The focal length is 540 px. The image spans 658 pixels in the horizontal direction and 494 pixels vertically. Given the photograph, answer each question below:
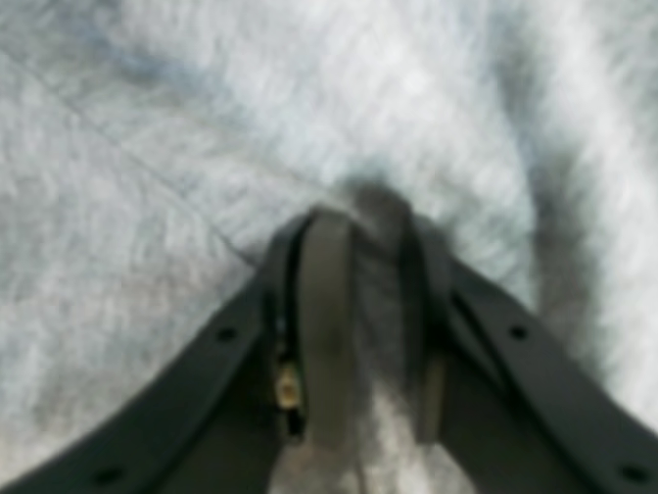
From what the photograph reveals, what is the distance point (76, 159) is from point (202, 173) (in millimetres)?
28

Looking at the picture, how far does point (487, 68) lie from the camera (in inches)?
4.35

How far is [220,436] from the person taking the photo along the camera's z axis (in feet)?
0.236

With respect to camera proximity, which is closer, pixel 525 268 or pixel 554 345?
pixel 554 345

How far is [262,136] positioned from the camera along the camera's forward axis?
0.392 ft

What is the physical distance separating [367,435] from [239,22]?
8.8 centimetres

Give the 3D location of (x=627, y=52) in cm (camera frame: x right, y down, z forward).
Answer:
(6.0, -3.9, 10.5)

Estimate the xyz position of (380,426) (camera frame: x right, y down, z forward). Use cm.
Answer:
(1.0, 3.5, 10.1)

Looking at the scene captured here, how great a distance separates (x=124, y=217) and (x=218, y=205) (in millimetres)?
21

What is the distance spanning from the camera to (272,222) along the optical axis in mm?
116

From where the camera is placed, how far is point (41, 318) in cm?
12.6

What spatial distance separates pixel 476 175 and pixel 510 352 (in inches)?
1.83

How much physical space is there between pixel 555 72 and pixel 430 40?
0.026 metres

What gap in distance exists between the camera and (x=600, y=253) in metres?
0.103

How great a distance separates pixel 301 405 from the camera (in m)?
0.096

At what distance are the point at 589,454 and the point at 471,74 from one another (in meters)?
0.080

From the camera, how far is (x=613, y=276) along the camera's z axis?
10.3 cm

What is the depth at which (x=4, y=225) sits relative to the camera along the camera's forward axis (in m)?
0.125

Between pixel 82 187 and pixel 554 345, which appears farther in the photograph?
pixel 82 187

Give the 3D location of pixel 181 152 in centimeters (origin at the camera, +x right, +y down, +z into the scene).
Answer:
(-3.1, -2.0, 12.0)
